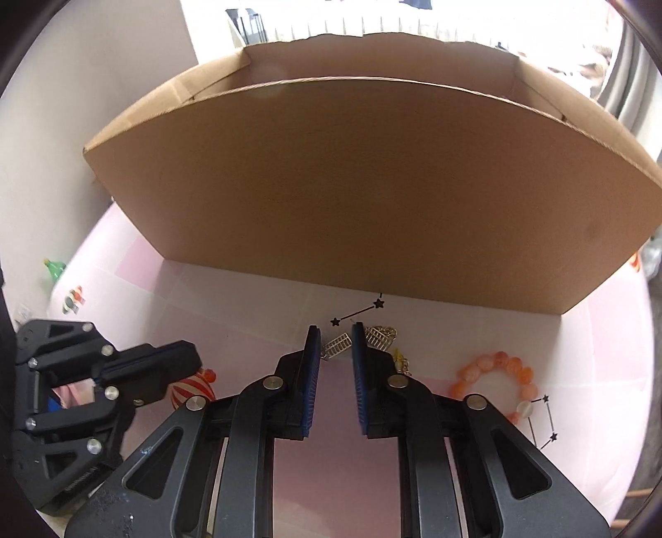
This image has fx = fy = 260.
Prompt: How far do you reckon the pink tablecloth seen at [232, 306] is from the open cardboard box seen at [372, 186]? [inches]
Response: 5.3 inches.

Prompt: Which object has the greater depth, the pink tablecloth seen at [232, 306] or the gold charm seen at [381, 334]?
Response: The pink tablecloth.

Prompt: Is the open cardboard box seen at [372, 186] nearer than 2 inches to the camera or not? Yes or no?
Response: No.

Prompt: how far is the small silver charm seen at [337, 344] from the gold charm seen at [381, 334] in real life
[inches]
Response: 1.1 inches.

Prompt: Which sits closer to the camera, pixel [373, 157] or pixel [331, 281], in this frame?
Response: Pixel [373, 157].

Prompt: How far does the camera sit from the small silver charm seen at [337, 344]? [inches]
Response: 5.9 inches.

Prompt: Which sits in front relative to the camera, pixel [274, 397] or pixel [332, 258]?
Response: Pixel [274, 397].

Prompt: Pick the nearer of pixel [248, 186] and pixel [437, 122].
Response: Pixel [437, 122].

